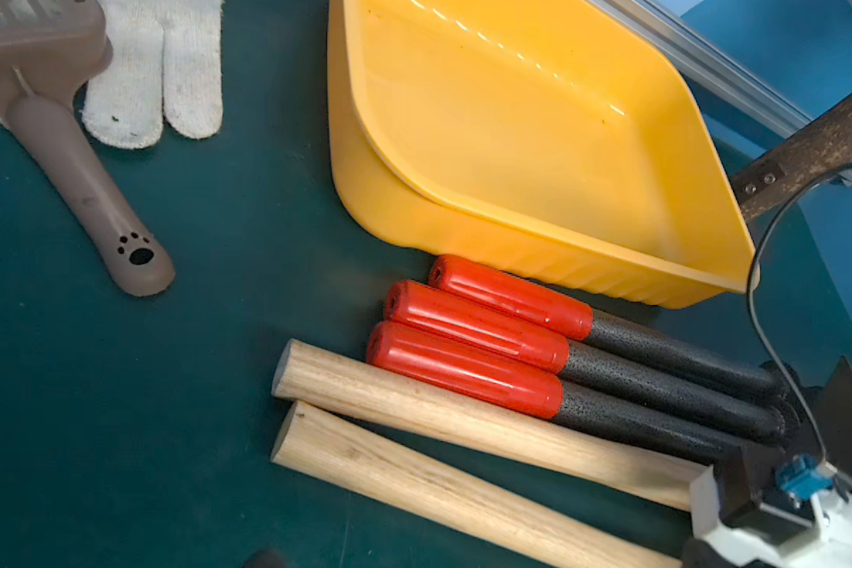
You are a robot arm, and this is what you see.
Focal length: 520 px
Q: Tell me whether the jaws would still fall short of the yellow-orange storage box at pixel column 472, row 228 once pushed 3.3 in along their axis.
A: Yes.
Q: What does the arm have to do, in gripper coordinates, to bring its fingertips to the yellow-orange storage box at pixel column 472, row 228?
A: Move the gripper 0.2 in to the left, 0.8 in down and 7.3 in forward.
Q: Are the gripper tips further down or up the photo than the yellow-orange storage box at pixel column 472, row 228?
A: In the photo, the gripper tips appear further down.
